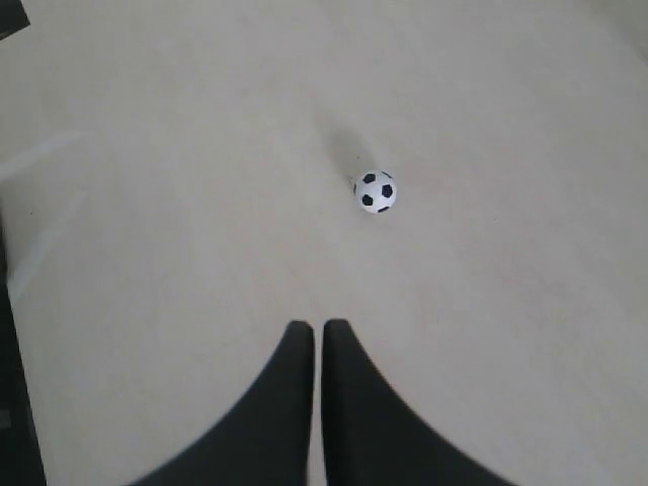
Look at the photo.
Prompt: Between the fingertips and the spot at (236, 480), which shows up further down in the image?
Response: the spot at (236, 480)

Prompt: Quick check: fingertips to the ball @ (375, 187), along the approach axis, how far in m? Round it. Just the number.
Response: 0.28

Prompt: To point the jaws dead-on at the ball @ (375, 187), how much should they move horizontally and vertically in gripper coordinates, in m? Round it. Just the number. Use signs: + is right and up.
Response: 0.05, -0.04

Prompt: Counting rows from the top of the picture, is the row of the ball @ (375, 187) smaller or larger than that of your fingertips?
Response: smaller

